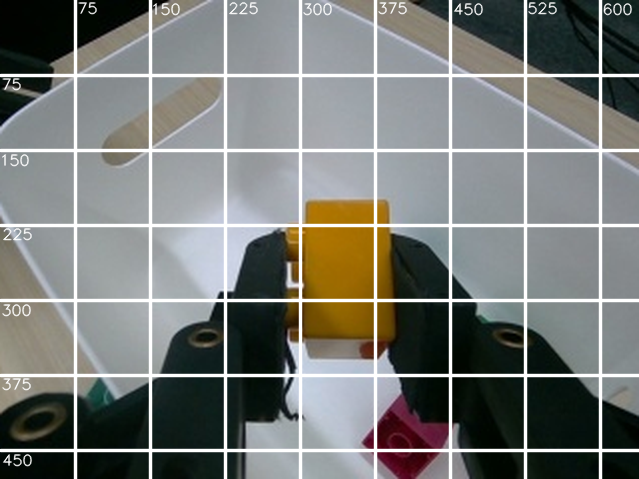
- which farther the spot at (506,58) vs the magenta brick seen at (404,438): spot at (506,58)
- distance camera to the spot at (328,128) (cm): 28.9
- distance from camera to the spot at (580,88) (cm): 130.3
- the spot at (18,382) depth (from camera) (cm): 27.4
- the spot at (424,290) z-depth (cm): 7.9
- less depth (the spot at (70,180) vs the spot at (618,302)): spot at (618,302)
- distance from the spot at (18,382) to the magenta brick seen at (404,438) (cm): 24.7
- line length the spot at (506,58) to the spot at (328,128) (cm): 23.2
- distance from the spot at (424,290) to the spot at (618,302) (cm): 15.9
